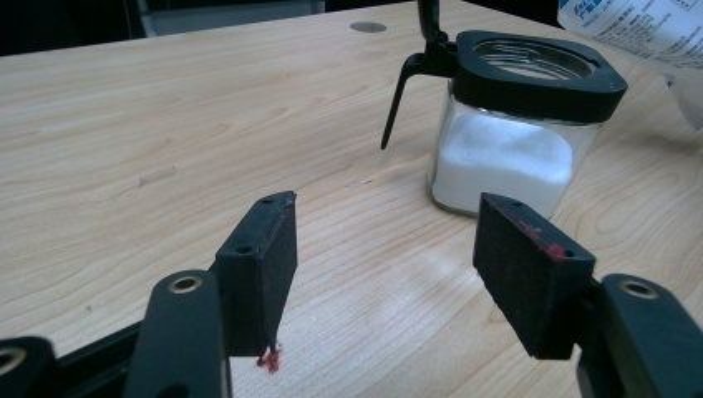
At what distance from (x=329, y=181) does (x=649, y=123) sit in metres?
0.285

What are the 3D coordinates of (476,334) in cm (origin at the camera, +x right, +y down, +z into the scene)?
(5.3, 5.7, 15.2)

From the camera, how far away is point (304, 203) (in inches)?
8.29

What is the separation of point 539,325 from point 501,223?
2.5 centimetres

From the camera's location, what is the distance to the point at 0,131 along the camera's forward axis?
0.251m

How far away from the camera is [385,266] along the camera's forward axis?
0.178m

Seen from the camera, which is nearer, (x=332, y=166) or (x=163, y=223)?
(x=163, y=223)

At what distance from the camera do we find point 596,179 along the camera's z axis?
240mm

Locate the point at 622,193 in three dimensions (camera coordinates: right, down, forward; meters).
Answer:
(0.174, -0.004, 0.230)

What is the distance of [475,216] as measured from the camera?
0.206 m

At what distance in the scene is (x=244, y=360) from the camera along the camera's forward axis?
0.450 ft

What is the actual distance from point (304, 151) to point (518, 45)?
14.5 cm

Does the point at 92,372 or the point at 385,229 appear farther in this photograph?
the point at 385,229

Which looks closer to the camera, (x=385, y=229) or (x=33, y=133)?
(x=385, y=229)

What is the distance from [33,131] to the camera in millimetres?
254

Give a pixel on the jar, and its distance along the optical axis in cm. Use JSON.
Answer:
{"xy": [513, 156], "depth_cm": 17.8}

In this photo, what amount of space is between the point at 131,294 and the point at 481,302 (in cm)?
15.8

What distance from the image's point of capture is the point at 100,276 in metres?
0.166
